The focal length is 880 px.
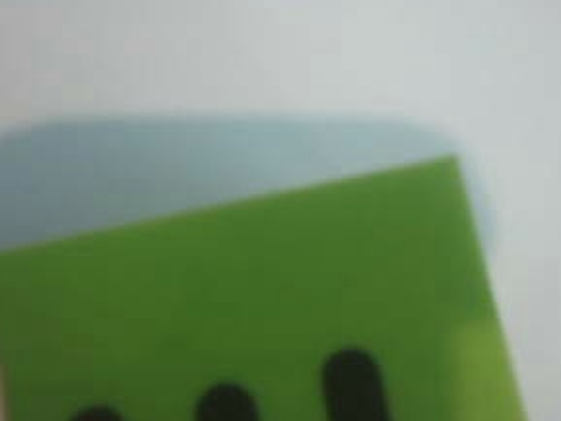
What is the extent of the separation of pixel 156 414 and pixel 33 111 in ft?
0.232

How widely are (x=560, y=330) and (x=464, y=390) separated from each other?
58mm

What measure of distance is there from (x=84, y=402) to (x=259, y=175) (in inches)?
2.44

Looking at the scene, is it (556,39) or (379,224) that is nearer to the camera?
(379,224)

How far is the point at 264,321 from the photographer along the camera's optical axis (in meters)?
0.090

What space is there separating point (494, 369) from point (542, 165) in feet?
0.209

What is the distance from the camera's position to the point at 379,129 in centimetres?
14.5

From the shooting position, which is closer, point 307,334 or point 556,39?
point 307,334

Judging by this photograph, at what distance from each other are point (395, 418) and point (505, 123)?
7.2 cm

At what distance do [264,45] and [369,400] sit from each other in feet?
0.245

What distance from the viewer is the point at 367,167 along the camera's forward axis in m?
0.144

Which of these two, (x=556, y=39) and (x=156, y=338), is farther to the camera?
(x=556, y=39)

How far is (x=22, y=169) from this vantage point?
0.461ft

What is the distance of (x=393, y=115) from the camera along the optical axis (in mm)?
145

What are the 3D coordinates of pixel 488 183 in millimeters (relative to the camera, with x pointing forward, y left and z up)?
(144, -34, 4)

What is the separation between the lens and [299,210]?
0.092 metres

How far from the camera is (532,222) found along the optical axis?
14.4 centimetres

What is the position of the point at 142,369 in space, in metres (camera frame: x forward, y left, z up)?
(0.088, 0.014, -0.016)

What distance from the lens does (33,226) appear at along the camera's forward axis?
0.139 meters

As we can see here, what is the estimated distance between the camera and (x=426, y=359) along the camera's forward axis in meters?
0.090

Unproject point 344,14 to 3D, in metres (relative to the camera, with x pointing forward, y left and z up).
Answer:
(0.148, -0.011, 0.033)
